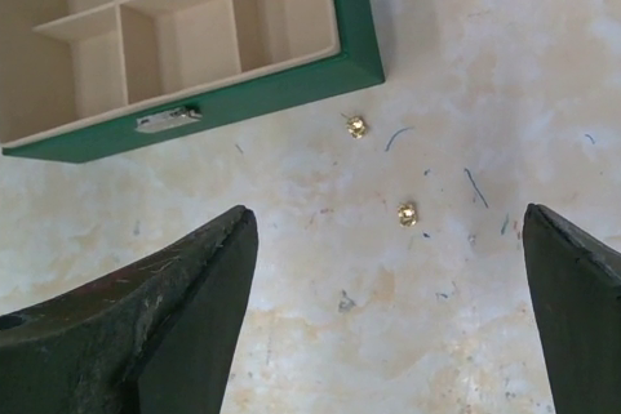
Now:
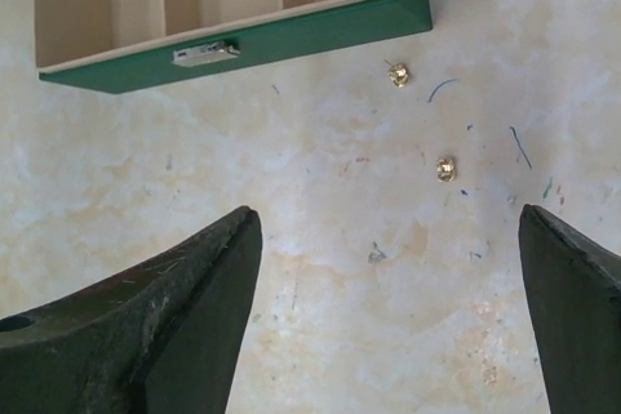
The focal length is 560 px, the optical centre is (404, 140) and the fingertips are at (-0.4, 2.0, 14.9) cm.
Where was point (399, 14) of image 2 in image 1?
[351, 70]
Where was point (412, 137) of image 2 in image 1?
[373, 185]
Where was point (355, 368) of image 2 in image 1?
out of view
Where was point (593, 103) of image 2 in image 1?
[539, 141]
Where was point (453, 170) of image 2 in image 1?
[414, 214]
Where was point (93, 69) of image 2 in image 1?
[57, 140]
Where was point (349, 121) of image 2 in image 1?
[311, 175]
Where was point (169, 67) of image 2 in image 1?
[133, 134]
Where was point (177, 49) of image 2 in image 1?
[140, 116]
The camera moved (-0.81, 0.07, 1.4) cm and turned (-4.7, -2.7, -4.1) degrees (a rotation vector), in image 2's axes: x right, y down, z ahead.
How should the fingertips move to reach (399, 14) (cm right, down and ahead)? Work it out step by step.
In image 1: (351, 70)
Lens distortion: small
Without the rotation = (351, 70) rotated by (4.7, 2.7, 4.1) degrees = (384, 20)
Disparity in x = 384 - 399 = -15 px
Pixels from centre = 384 - 404 = -20 px
Depth = (focal length * move right - pixels from centre * move ahead) / disparity = (560 * (-0.81) - (-20) * 1.4) / (-15) = (-453.6 - (-28)) / (-15) = -425.6 / (-15) = 28.4 cm
Right of the camera = (x - centre x) * depth / focal length = (399 - 404) * 28.4 / 560 = -0.3 cm
Down from the camera = (y - centre y) * depth / focal length = (14 - 140) * 28.4 / 560 = -6.4 cm
Offset = (right, down, depth) - fingertips = (-0.3, -6.4, 28.4) - (-0.4, 2.0, 14.9) = (0.1, -8.4, 13.5) cm
Would the fingertips close on that exact spot? no
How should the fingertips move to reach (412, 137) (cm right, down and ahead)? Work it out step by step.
In image 1: (373, 185)
Lens distortion: small
Without the rotation = (373, 185) rotated by (4.7, 2.7, 4.1) degrees = (398, 138)
Disparity in x = 398 - 412 = -14 px
Pixels from centre = 398 - 404 = -6 px
Depth = (focal length * move right - pixels from centre * move ahead) / disparity = (560 * (-0.81) - (-6) * 1.4) / (-14) = (-453.6 - (-8.4)) / (-14) = -445.2 / (-14) = 31.8 cm
Right of the camera = (x - centre x) * depth / focal length = (412 - 404) * 31.8 / 560 = 0.5 cm
Down from the camera = (y - centre y) * depth / focal length = (137 - 140) * 31.8 / 560 = -0.2 cm
Offset = (right, down, depth) - fingertips = (0.5, -0.2, 31.8) - (-0.4, 2.0, 14.9) = (0.9, -2.2, 16.9) cm
Would the fingertips close on that exact spot? no
